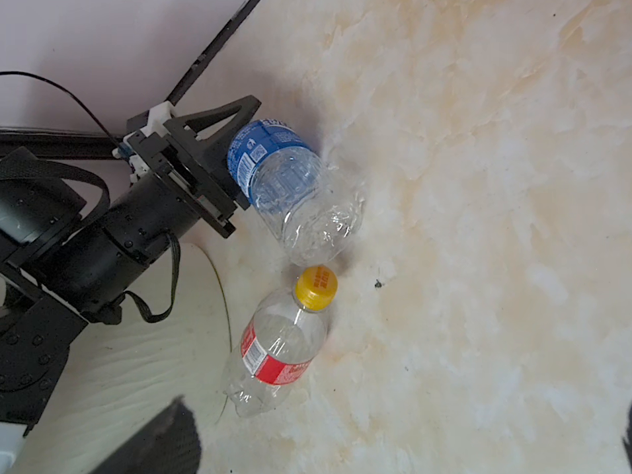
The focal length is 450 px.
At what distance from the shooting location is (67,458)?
487 millimetres

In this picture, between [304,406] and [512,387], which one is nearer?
[512,387]

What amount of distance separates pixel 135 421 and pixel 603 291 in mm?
465

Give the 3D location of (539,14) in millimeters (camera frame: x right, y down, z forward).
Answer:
(123, -115, 214)

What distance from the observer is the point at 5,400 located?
0.36 meters

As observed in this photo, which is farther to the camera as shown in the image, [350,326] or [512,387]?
[350,326]

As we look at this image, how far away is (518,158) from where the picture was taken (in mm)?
236

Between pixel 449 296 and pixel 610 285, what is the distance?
10.6 centimetres

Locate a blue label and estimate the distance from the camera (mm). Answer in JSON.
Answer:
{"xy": [285, 183], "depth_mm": 351}

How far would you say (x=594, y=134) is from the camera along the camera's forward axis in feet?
0.65

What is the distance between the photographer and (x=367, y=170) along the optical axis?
347 millimetres

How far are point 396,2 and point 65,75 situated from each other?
51.9cm

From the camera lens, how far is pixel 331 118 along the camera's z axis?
1.242ft

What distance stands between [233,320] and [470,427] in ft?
1.09

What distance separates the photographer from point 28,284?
0.37 metres

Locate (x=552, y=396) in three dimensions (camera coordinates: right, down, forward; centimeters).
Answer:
(13.1, 8.2, 23.7)

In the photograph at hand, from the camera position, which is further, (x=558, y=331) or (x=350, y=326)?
(x=350, y=326)

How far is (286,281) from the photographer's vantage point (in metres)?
0.46
